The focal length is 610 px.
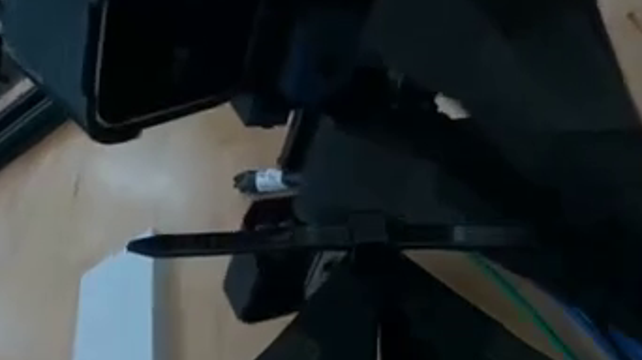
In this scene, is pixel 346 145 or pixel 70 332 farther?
pixel 70 332

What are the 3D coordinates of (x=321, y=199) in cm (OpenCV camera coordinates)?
(0.0, 0.5, 15.2)

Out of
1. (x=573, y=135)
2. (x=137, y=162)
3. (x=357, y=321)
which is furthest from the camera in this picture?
(x=137, y=162)

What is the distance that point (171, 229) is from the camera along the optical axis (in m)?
0.319

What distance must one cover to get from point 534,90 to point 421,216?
3.8 centimetres

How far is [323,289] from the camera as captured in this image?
88 millimetres

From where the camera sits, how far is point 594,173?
0.106m

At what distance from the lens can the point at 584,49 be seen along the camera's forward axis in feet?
0.381

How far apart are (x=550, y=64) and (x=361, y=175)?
50mm

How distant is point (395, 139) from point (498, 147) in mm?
26

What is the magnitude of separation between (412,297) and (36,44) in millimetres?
84

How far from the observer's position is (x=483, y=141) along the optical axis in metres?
0.126

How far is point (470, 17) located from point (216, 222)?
0.210m

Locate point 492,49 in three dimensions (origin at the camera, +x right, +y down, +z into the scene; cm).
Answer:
(3.2, -2.4, 11.2)

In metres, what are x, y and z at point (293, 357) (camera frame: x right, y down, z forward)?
(-0.003, 0.020, 0.067)

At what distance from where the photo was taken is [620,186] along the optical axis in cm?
10.3

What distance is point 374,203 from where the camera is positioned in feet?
0.467

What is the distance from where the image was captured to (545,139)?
0.361 feet

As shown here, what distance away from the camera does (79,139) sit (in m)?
0.470

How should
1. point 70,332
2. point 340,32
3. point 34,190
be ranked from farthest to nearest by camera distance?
point 34,190 → point 70,332 → point 340,32

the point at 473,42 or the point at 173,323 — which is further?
the point at 173,323

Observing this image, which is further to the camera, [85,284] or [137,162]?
[137,162]

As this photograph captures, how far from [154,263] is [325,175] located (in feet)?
0.577
